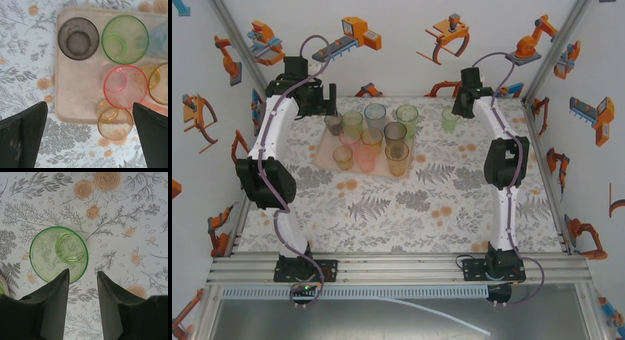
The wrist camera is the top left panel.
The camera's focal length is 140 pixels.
1. nearest to the jaws — the flowery cloth near (10,72) or the pale pink tray near (77,90)?
the pale pink tray
